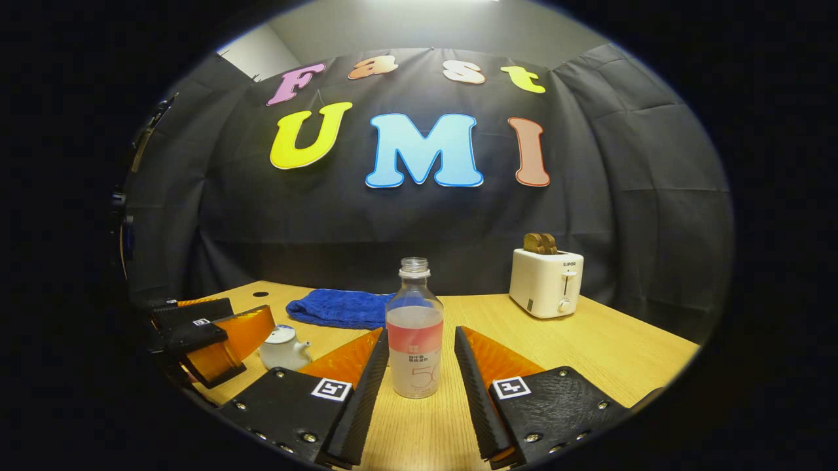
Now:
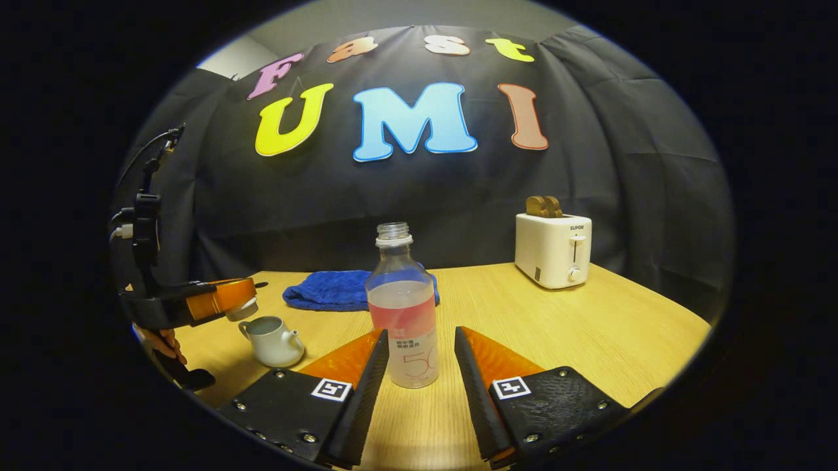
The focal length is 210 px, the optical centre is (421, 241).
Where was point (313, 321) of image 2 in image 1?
[316, 335]
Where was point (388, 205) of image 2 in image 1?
[394, 232]
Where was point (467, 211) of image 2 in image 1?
[468, 242]
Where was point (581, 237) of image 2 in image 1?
[572, 273]
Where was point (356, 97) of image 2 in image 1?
[373, 120]
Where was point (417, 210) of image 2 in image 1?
[421, 240]
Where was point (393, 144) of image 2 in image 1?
[405, 174]
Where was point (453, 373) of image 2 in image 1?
[454, 386]
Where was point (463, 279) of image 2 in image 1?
[460, 306]
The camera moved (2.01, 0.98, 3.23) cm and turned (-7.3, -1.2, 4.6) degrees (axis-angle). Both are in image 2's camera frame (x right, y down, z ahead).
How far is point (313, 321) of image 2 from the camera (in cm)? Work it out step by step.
In image 1: (316, 335)
Lens distortion: too large to triangulate
Depth by eye ≈ 30.7 cm
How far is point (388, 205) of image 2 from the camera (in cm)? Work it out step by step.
In image 1: (394, 232)
Lens distortion: small
Without the rotation = (394, 232) rotated by (7.3, 1.2, -4.6) degrees = (396, 207)
Parallax in x = 396 - 388 = 8 px, too small to triangulate
Depth by eye ≈ 55.0 cm
